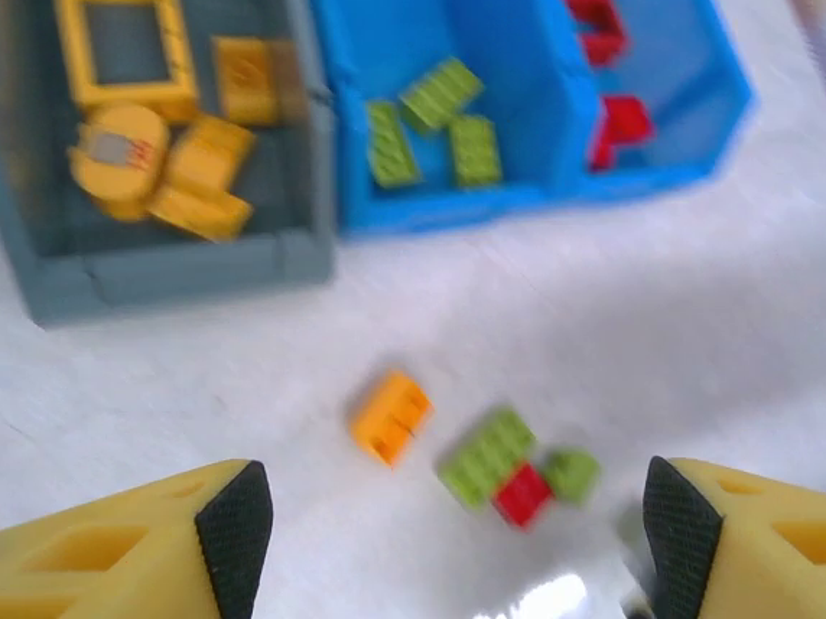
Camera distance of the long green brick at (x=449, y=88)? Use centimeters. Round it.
about 43 cm
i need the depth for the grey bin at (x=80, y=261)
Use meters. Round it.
about 0.28 m
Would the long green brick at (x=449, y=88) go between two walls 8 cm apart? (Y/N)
Y
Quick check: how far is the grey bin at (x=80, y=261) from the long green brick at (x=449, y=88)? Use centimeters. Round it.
about 27 cm
